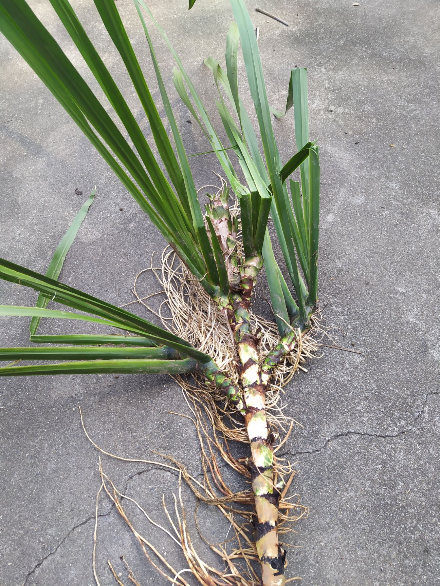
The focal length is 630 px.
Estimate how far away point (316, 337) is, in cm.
63.5
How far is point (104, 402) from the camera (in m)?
0.61
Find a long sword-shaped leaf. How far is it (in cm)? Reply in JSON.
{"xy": [303, 136], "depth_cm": 56.0}
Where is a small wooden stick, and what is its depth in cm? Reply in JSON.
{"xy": [271, 16], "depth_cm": 103.1}
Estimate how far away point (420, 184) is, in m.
0.76
